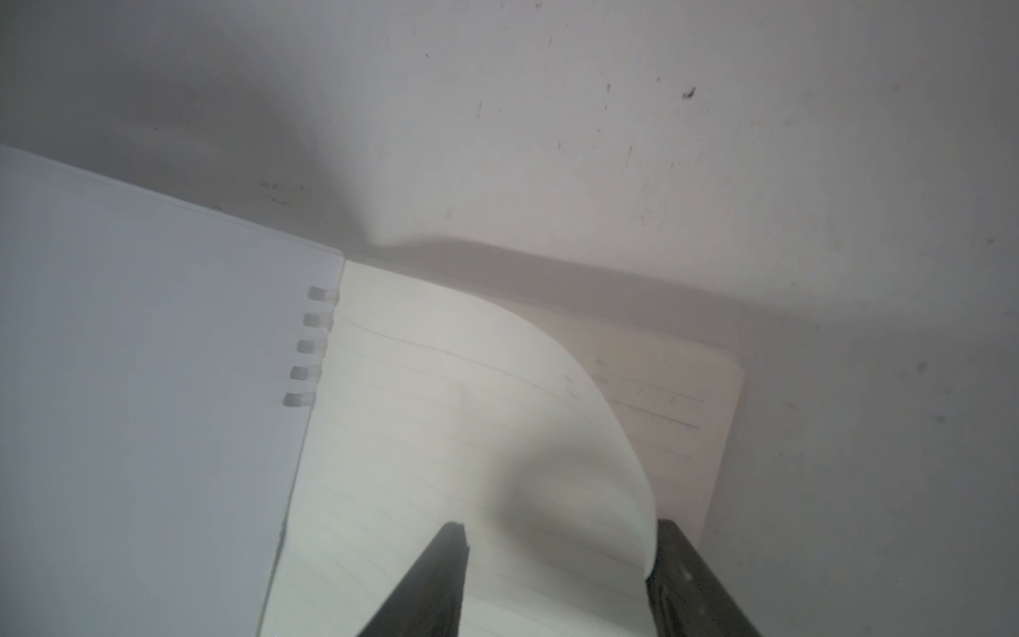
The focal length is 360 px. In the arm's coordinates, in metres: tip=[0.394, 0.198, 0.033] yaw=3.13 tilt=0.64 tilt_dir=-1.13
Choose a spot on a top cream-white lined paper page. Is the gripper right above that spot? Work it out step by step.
Top cream-white lined paper page: pixel (468, 397)
Spot straight below the gripper: (551, 504)
Gap right in the image ≈ -0.024 m
Gap up in the image ≈ 0.031 m
Image right, in the arm's axes = (cos(yaw), sin(yaw)) = (cos(3.13), sin(3.13)) = (-1.000, 0.012)
Image up, in the arm's axes = (-sin(yaw), cos(yaw)) = (-0.012, -1.000)
Move = gap right × image right + gap up × image up = -0.024 × (-1.000, 0.012) + 0.031 × (-0.012, -1.000) = (0.024, -0.031) m
Target = tip + move = (0.394, 0.198) + (0.024, -0.031) = (0.418, 0.167) m
Distance to move = √(0.024² + (-0.031)²) = 0.039 m
Lined up (within 0.02 m)? 0.039 ≥ 0.02, so no
